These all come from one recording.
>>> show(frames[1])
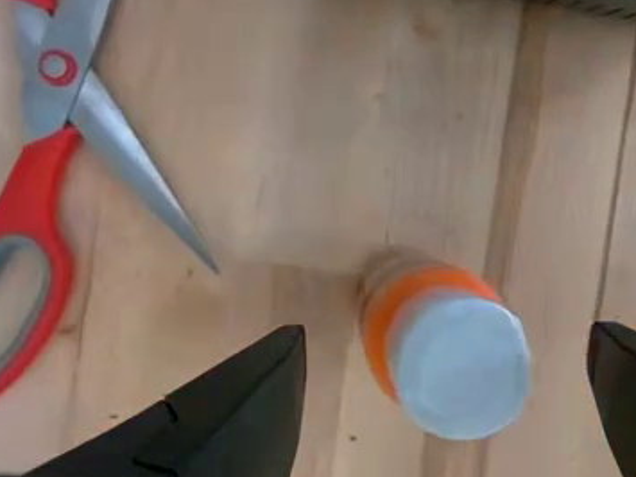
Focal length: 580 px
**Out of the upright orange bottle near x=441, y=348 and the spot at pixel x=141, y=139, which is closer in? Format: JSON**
{"estimate": "upright orange bottle near x=441, y=348"}

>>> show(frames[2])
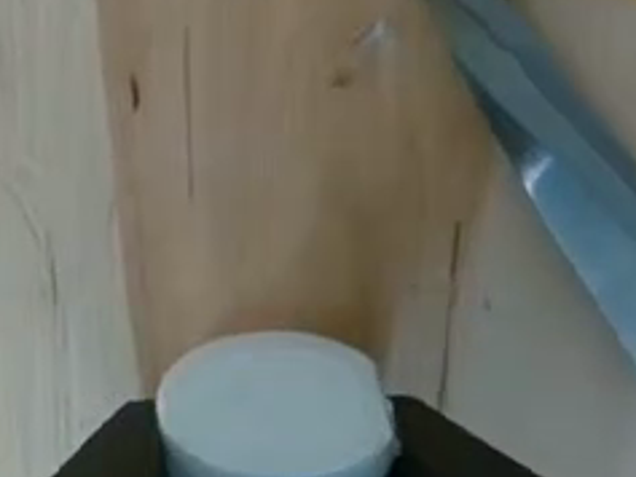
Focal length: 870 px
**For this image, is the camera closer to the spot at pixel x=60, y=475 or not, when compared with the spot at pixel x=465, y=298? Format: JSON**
{"estimate": true}

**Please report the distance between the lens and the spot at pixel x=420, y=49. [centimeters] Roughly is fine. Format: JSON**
{"estimate_cm": 10}

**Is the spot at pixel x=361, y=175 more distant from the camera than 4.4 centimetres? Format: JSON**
{"estimate": true}

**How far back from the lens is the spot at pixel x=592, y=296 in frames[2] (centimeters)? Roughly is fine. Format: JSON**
{"estimate_cm": 11}

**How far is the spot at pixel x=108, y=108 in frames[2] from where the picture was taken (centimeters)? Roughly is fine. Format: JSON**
{"estimate_cm": 9}

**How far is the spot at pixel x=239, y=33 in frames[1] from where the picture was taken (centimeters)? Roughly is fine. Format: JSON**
{"estimate_cm": 20}

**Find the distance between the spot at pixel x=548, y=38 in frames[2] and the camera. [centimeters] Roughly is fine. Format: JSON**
{"estimate_cm": 10}

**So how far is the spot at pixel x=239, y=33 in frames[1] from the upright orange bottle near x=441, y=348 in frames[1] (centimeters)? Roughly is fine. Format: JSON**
{"estimate_cm": 14}

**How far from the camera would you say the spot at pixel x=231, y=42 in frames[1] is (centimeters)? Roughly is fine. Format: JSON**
{"estimate_cm": 20}

